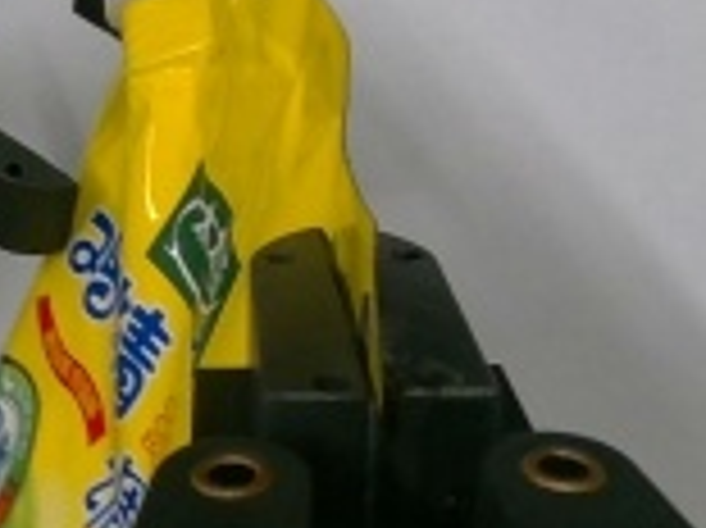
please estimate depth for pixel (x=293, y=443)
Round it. 8 cm
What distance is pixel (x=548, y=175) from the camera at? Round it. 27 cm
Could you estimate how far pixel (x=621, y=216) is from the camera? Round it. 26 cm
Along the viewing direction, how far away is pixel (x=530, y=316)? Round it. 25 cm
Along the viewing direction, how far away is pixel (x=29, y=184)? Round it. 18 cm
